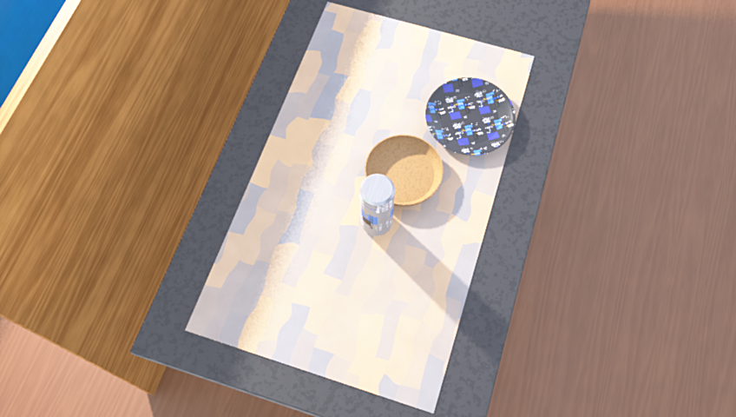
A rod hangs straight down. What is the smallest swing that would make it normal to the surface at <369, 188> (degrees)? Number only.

0

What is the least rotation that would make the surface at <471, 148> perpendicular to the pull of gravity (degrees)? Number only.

23

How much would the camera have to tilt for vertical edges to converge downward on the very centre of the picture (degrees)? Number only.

23

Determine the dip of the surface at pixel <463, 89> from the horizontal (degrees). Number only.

22

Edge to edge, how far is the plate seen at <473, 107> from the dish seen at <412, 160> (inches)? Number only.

0.7

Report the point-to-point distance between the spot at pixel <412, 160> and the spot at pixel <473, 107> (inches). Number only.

6.0

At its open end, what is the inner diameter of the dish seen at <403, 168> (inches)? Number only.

5.1

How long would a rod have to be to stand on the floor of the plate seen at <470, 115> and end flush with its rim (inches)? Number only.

0.4

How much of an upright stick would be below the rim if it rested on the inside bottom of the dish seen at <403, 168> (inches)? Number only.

0.8

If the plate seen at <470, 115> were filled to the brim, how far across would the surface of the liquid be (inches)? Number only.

6.1

